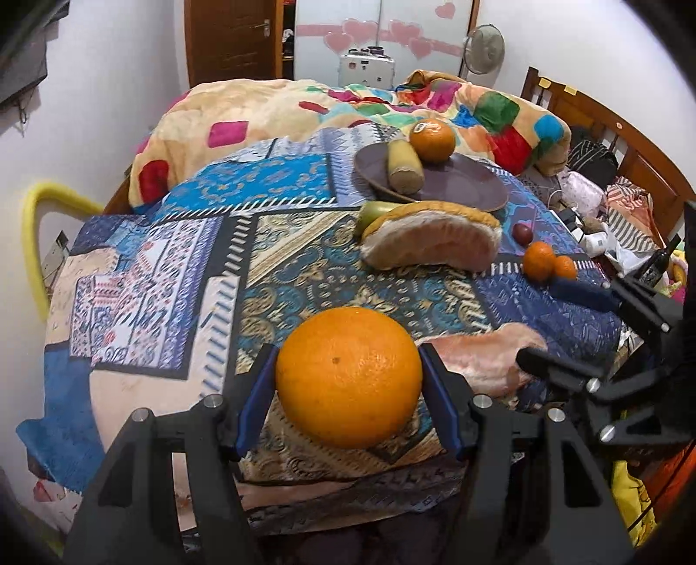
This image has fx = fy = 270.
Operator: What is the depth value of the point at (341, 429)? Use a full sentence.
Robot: The point at (341, 429) is at a depth of 8.4 cm.
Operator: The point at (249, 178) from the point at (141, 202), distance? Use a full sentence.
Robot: The point at (249, 178) and the point at (141, 202) are 42.6 cm apart.
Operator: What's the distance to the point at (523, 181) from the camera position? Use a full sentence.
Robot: From the lens, the point at (523, 181) is about 62.1 cm away.
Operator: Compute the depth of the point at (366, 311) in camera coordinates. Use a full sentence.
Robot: The camera's distance to the point at (366, 311) comes out to 11.3 cm.
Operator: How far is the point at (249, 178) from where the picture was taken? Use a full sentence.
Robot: The z-distance from the camera to the point at (249, 178) is 29.2 cm.
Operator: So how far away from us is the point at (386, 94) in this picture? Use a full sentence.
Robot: The camera depth at the point at (386, 94) is 91.8 cm.
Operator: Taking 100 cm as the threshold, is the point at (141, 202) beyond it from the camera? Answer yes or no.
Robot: No.
